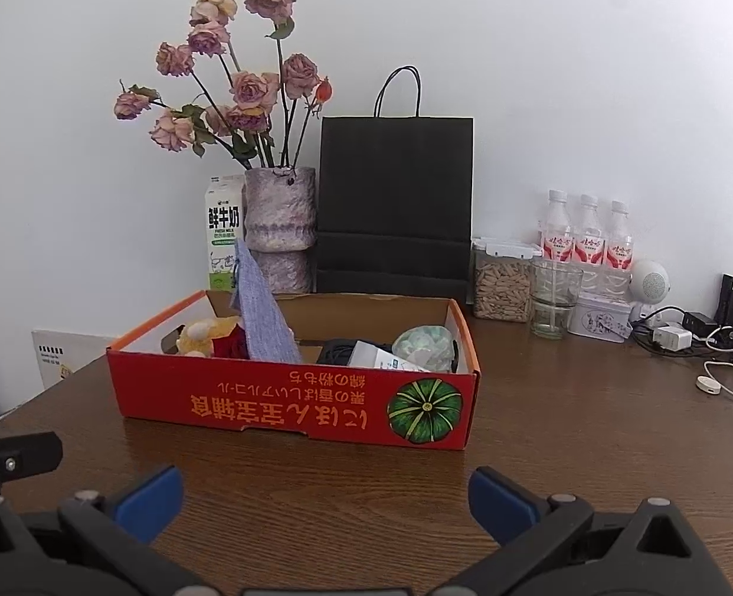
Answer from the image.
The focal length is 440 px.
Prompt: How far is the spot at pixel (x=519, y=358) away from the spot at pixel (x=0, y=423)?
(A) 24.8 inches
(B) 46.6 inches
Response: A

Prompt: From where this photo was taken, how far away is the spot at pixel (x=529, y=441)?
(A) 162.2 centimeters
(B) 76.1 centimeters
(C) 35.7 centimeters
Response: C

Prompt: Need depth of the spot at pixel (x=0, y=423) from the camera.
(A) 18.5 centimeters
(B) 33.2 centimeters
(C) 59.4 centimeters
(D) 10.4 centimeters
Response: B

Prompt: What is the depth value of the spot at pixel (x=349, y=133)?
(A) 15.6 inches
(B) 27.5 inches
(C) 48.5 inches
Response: B

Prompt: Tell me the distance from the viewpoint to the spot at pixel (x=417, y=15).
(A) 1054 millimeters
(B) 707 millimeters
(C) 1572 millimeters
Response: B

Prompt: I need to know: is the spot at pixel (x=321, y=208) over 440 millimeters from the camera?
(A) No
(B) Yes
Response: B

